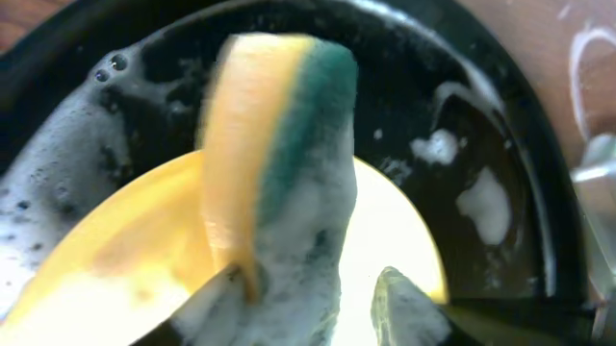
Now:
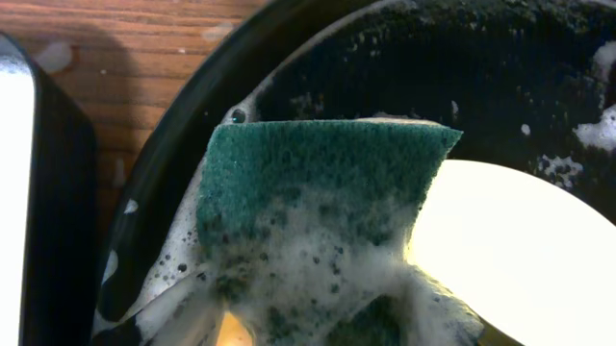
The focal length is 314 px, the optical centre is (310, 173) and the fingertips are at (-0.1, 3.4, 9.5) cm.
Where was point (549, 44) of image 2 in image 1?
[408, 73]
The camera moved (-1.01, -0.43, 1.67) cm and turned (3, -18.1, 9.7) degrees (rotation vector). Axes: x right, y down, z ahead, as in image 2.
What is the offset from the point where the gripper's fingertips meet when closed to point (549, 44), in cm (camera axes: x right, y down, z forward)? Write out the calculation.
Match in image 1: (408, 73)
Lens distortion: small
Corrected for the turn = (408, 73) rotated by (-3, 18.1, -9.7) degrees = (508, 50)
Disparity in x = 508 - 549 = -41 px
Pixels from centre = 508 - 310 = 198 px
Depth = (focal length * move right - pixels from centre * move ahead) / disparity = (314 * (-1.01) - 198 * 1.67) / (-41) = (-317.14 - 330.66) / (-41) = -647.8 / (-41) = 15.8 cm
Right of the camera: about 12.2 cm
Down from the camera: about -6.6 cm
From the fingertips = (right, down, depth) - fingertips = (12.2, -6.6, 15.8) - (-0.1, 3.4, 9.5) = (12.3, -10.0, 6.3) cm
Between the fingers? no
